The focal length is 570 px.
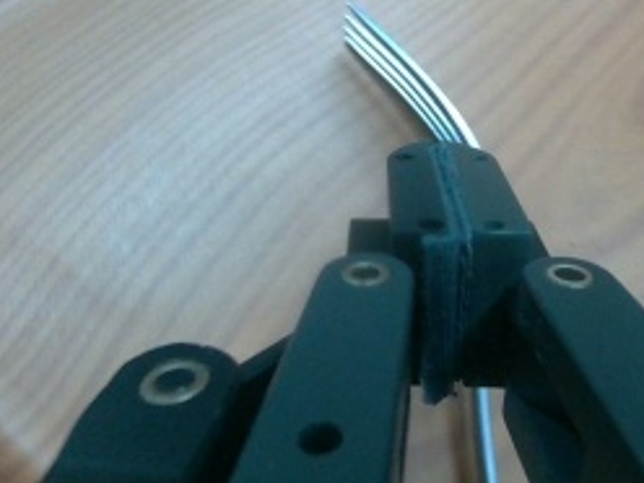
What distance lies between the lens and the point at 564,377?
0.06m

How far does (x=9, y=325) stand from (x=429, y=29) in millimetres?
112

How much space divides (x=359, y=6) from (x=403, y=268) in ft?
0.27

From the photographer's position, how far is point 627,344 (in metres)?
0.06

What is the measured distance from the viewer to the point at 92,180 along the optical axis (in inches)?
4.82

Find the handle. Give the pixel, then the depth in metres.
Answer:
(484,479), 0.122 metres

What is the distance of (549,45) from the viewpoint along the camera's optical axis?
0.14m

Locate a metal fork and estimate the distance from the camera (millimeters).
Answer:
(398,61), 133 millimeters

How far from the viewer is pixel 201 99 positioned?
12.8cm

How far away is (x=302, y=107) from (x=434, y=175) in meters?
0.05

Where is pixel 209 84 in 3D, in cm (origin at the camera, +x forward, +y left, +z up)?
(12.8, 2.4, 3.5)

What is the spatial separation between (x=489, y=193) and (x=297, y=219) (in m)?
0.05

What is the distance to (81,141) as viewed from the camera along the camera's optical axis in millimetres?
123

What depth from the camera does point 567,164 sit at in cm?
13.6

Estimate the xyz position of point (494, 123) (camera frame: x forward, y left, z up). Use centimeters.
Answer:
(13.5, -4.3, 2.9)

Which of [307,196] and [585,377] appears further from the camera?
[307,196]

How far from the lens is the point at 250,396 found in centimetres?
6.9

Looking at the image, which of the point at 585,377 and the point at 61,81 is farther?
the point at 61,81
